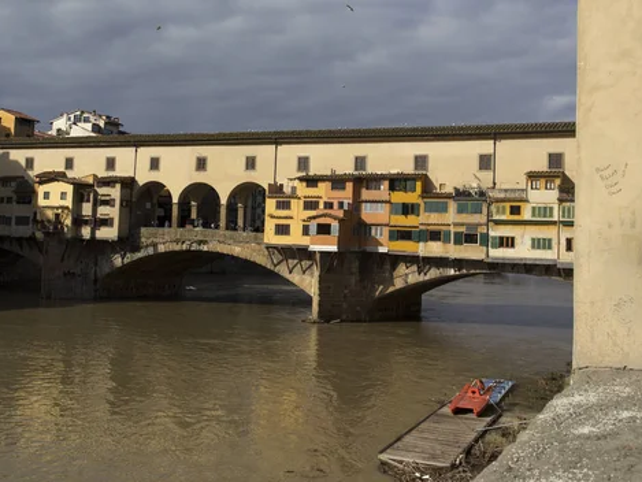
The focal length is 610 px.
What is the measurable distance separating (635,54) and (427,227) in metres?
23.6

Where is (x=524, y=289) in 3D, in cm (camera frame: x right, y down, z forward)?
(2137, 509, 6337)

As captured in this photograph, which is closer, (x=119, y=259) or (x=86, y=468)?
(x=86, y=468)

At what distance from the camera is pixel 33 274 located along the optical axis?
5766 cm

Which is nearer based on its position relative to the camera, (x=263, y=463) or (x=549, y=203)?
(x=263, y=463)

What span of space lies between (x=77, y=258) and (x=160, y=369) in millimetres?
22427

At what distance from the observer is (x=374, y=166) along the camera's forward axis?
34.0m

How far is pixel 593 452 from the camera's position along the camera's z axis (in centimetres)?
579

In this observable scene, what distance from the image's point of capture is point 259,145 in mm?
37089

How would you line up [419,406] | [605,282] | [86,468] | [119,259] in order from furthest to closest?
1. [119,259]
2. [419,406]
3. [86,468]
4. [605,282]

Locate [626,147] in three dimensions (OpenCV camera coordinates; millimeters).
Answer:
(4080, -1253, 8054)

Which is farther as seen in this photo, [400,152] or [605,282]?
[400,152]

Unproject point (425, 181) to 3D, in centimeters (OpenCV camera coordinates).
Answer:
(555, -317, 3233)

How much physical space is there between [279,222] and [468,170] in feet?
36.0

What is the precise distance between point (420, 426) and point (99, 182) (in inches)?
1285

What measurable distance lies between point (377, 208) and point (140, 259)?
17.1 metres

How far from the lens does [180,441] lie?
47.9 ft

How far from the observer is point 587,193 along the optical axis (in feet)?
27.0

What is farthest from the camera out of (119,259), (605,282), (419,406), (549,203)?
(119,259)

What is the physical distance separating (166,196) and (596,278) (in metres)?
49.0

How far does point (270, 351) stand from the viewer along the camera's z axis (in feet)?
86.8

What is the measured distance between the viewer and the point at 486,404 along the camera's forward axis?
15483 millimetres

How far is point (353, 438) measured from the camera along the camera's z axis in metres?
15.1
